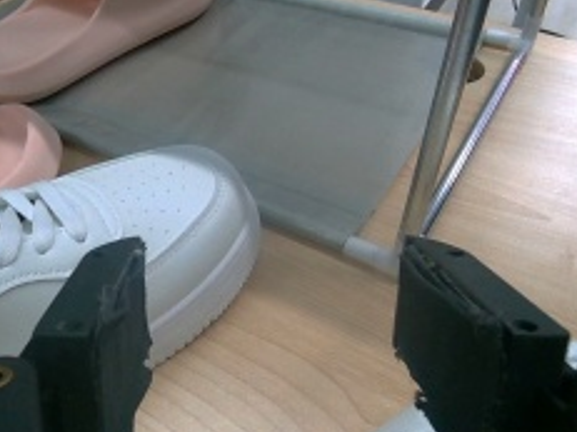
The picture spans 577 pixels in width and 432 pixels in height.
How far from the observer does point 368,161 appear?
13.52 inches

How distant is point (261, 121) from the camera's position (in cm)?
37.3

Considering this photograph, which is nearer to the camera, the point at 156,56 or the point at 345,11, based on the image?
the point at 156,56

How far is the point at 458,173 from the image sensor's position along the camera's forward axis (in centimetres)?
33.3

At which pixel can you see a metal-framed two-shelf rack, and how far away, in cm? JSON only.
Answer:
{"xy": [448, 98], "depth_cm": 20.8}

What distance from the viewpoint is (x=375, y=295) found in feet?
0.897

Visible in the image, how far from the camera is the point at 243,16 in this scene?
0.484 metres

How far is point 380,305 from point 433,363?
183 millimetres

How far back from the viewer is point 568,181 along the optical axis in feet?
1.112

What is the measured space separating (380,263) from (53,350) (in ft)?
0.740

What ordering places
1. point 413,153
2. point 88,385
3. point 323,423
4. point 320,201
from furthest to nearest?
point 413,153 → point 320,201 → point 323,423 → point 88,385

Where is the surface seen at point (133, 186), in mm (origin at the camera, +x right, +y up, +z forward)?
(-69, 13, 236)

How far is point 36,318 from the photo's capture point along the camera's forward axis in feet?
0.605

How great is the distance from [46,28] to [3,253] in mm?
291

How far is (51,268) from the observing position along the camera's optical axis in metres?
0.188

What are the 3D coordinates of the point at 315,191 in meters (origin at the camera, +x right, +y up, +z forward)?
(0.015, 0.014, 0.323)

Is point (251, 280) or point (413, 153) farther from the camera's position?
point (413, 153)

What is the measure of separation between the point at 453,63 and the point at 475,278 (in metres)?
0.132
